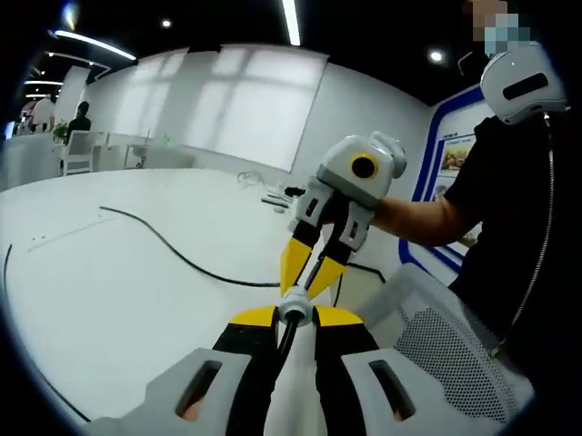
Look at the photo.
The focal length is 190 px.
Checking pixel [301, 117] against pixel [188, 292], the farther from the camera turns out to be pixel [301, 117].
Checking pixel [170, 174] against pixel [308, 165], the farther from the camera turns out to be pixel [308, 165].
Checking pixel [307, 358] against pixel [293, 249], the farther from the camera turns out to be pixel [307, 358].
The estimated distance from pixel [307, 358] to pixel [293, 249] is 17.6 centimetres.
